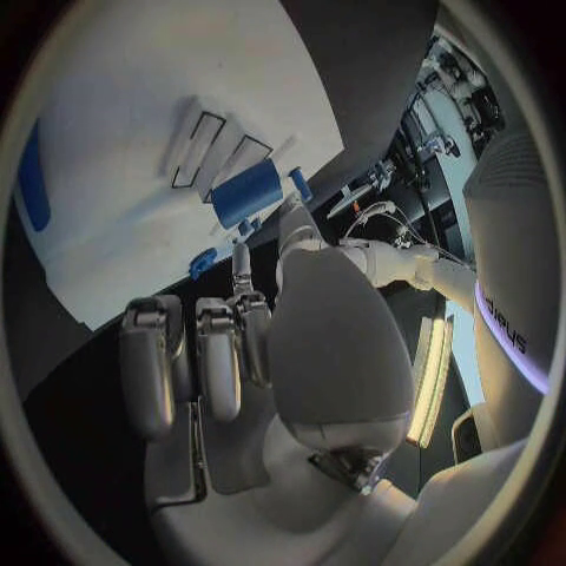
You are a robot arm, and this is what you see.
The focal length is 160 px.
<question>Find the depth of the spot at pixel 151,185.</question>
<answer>3.6 inches</answer>
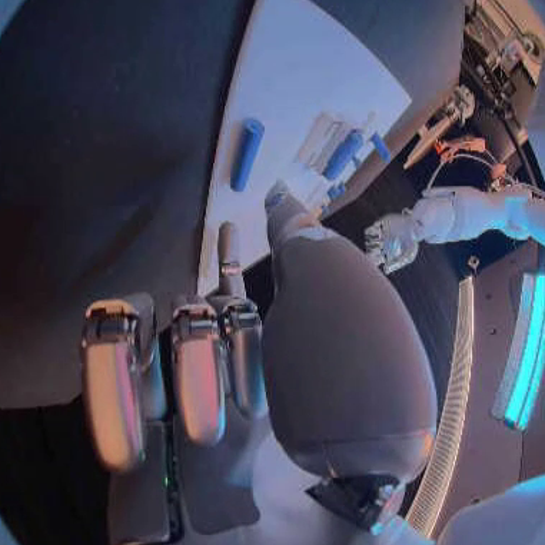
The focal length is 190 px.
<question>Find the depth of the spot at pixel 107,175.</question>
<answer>3.1 inches</answer>
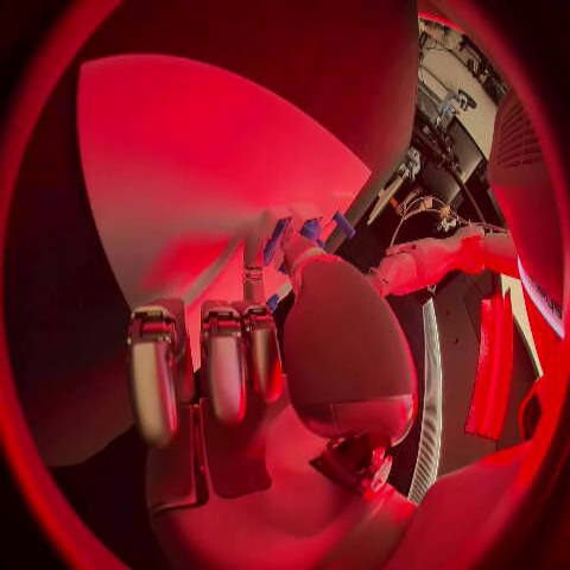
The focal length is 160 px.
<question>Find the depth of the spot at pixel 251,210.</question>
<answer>4.5 inches</answer>
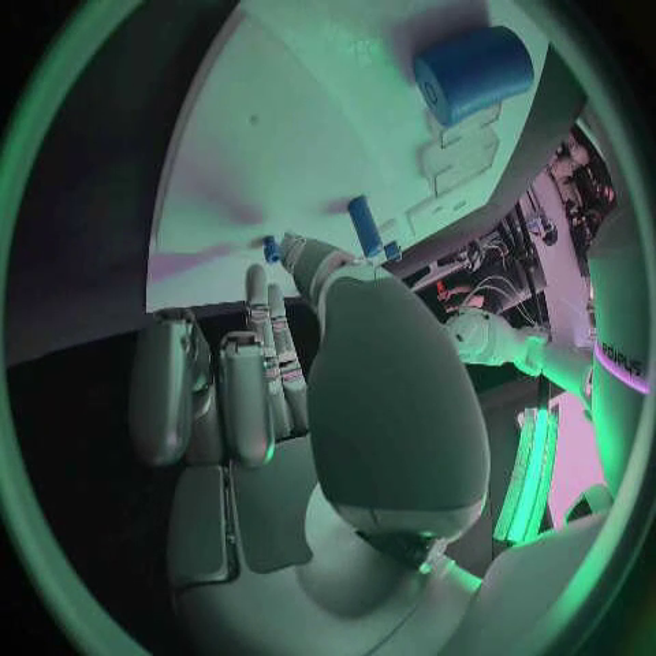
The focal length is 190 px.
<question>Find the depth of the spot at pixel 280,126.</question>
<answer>2.7 inches</answer>
